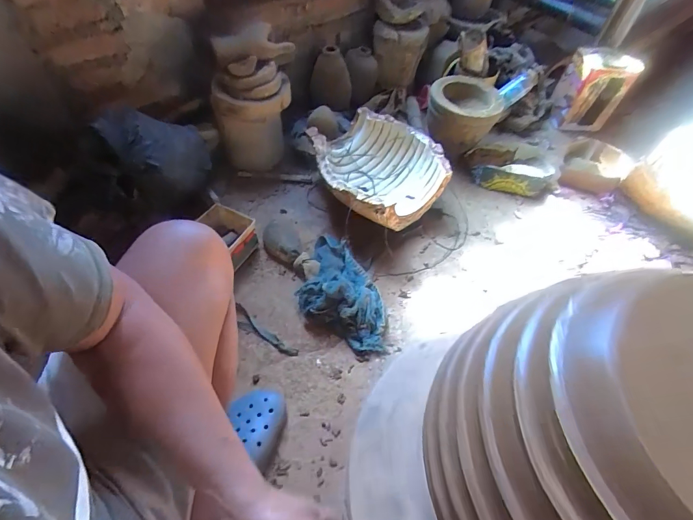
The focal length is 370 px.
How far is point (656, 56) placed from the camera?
1268 millimetres

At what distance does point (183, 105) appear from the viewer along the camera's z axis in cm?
99.9

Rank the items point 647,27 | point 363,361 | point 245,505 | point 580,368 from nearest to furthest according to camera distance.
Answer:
1. point 580,368
2. point 245,505
3. point 363,361
4. point 647,27

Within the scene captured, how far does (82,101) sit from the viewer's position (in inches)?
31.19

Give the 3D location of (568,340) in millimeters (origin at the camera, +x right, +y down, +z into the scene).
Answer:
(138, 50, 228)

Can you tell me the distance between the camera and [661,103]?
4.447 feet

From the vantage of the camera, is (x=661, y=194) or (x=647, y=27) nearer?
(x=661, y=194)

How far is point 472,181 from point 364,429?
2.843 ft

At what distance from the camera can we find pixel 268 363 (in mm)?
783

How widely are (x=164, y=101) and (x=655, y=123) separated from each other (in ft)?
5.618

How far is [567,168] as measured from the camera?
1.145 meters

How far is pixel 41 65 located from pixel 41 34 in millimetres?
129

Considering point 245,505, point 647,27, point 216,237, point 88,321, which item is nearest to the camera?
point 88,321

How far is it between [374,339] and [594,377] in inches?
23.69

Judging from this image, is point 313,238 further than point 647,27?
No

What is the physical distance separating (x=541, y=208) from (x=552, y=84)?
0.602 meters

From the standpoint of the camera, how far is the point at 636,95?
1.325 metres

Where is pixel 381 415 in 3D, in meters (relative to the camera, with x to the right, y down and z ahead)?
(0.046, 0.206, 0.489)

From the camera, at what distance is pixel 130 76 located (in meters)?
1.009

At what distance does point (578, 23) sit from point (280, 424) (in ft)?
5.275

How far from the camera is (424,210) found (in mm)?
979

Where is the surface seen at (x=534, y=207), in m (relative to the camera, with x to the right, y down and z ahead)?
(0.550, -0.155, 1.078)

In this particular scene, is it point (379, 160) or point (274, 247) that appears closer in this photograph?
point (274, 247)
